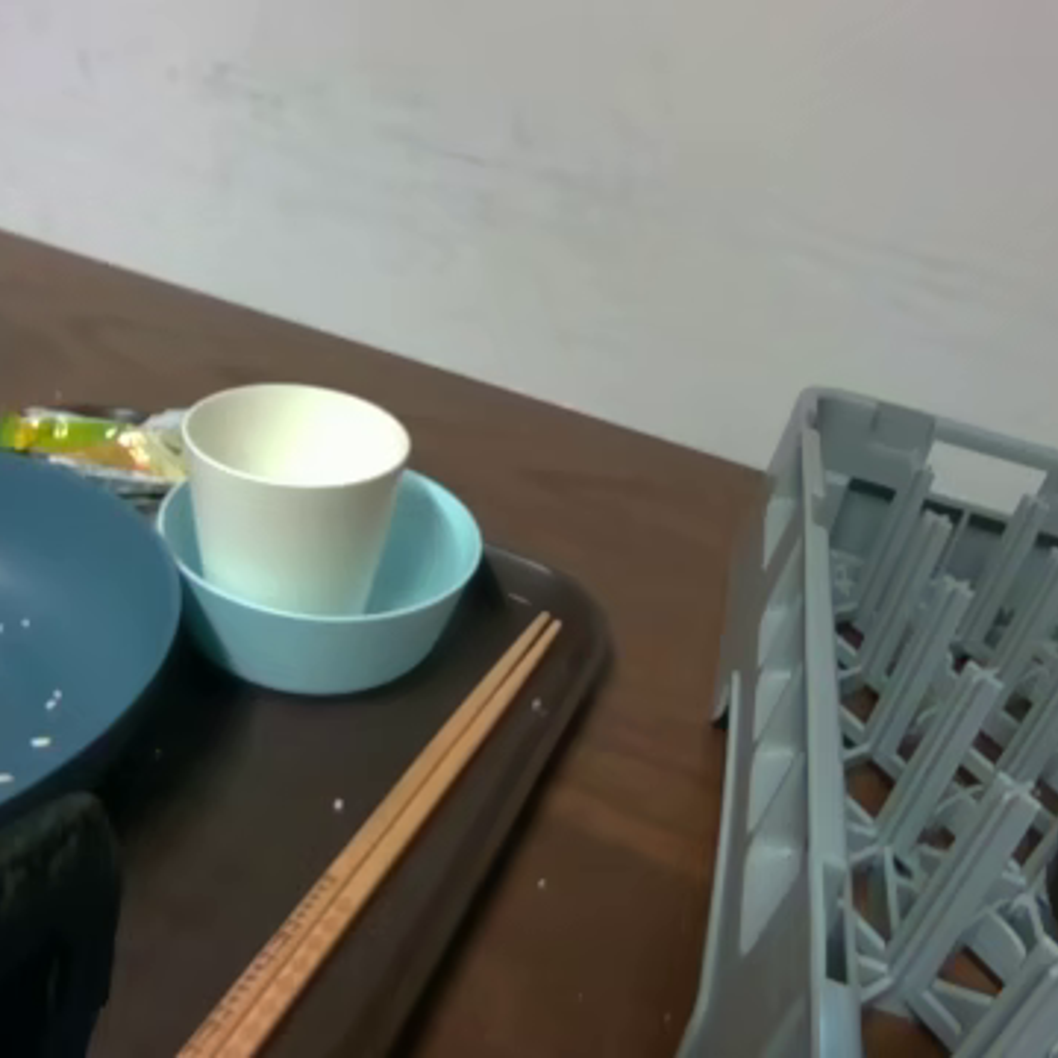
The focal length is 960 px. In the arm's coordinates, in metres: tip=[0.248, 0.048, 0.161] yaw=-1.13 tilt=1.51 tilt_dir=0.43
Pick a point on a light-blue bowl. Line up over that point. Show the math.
Light-blue bowl: at (289, 650)
Spot straight below the gripper: below the picture
Gap right in the picture: about -0.074 m
Gap up in the picture: about 0.203 m
Picture right, in the arm's axes = (cos(yaw), sin(yaw)) = (cos(-1.13), sin(-1.13)) = (0.427, -0.904)
Picture up, in the arm's axes = (-sin(yaw), cos(yaw)) = (0.904, 0.427)
Move = gap right * picture right + gap up * picture up = -0.074 * (0.427, -0.904) + 0.203 * (0.904, 0.427) = (0.152, 0.154) m
Goal = tip + move = (0.248, 0.048) + (0.152, 0.154) = (0.400, 0.202) m
Length of the move = sqrt(0.152^2 + 0.154^2) = 0.216 m
Lined up before the move (within 0.02 m)? 0.216 >= 0.02, so no
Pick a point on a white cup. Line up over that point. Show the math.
White cup: at (295, 445)
Spot straight below the gripper: below the picture
Gap right in the picture: about -0.089 m
Gap up in the picture: about 0.253 m
Picture right, in the arm's axes = (cos(yaw), sin(yaw)) = (cos(-1.13), sin(-1.13)) = (0.427, -0.904)
Picture up, in the arm's axes = (-sin(yaw), cos(yaw)) = (0.904, 0.427)
Move = gap right * picture right + gap up * picture up = -0.089 * (0.427, -0.904) + 0.253 * (0.904, 0.427) = (0.191, 0.188) m
Goal = tip + move = (0.248, 0.048) + (0.191, 0.188) = (0.439, 0.236) m
Length of the move = sqrt(0.191^2 + 0.188^2) = 0.268 m
Lined up before the move (within 0.02 m)? 0.268 >= 0.02, so no
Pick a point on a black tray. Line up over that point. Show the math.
Black tray: at (257, 774)
Spot straight below the gripper: below the picture
Gap right in the picture: about -0.074 m
Gap up in the picture: about 0.167 m
Picture right, in the arm's axes = (cos(yaw), sin(yaw)) = (cos(-1.13), sin(-1.13)) = (0.427, -0.904)
Picture up, in the arm's axes = (-sin(yaw), cos(yaw)) = (0.904, 0.427)
Move = gap right * picture right + gap up * picture up = -0.074 * (0.427, -0.904) + 0.167 * (0.904, 0.427) = (0.119, 0.138) m
Goal = tip + move = (0.248, 0.048) + (0.119, 0.138) = (0.367, 0.186) m
Length of the move = sqrt(0.119^2 + 0.138^2) = 0.182 m
Lined up before the move (within 0.02 m)? 0.182 >= 0.02, so no
